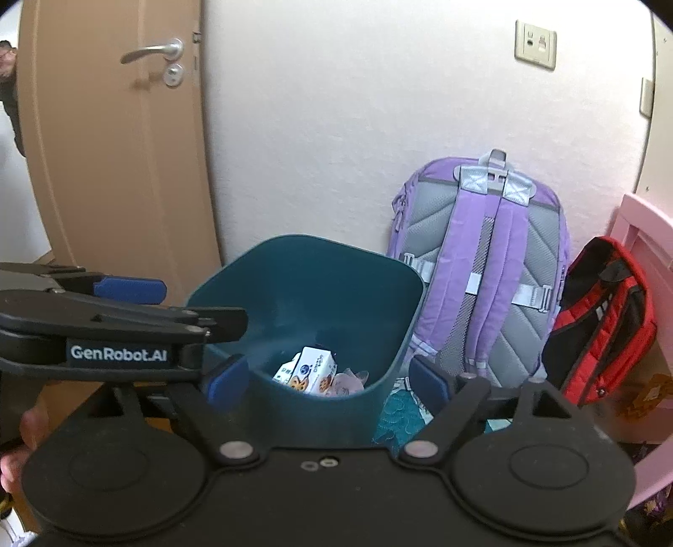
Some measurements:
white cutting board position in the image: Not visible.
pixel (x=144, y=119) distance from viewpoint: 56.4 centimetres.
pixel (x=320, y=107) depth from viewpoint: 56.7 centimetres.
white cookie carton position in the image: (x=313, y=370)
